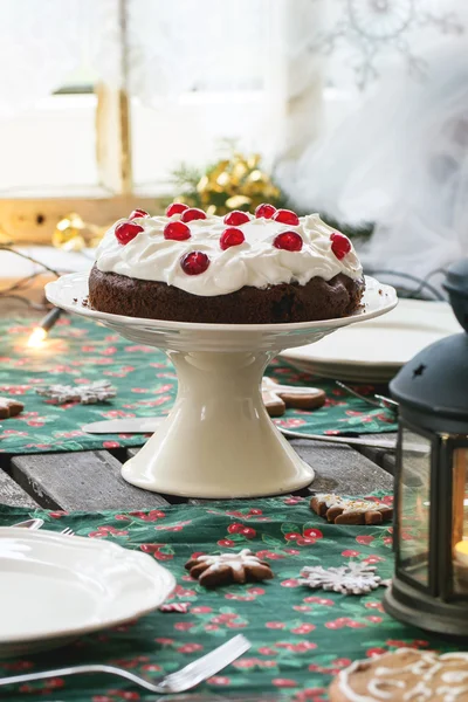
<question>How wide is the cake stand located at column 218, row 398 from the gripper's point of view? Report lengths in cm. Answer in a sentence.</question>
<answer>The cake stand located at column 218, row 398 measures 27.9 cm across.</answer>
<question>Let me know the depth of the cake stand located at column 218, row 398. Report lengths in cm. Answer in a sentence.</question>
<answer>Relative to the camera, the cake stand located at column 218, row 398 sits at a depth of 159.4 cm.</answer>
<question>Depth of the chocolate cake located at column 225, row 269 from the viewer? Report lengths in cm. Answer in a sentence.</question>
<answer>The estimated depth of the chocolate cake located at column 225, row 269 from the camera is 149.4 cm.</answer>
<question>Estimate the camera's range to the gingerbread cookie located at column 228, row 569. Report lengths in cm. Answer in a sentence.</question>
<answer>The range from the camera to the gingerbread cookie located at column 228, row 569 is 135.3 cm.</answer>
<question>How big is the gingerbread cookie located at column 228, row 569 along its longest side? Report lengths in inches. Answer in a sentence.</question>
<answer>Judging from the image, the gingerbread cookie located at column 228, row 569 is about 2.4 in long.</answer>
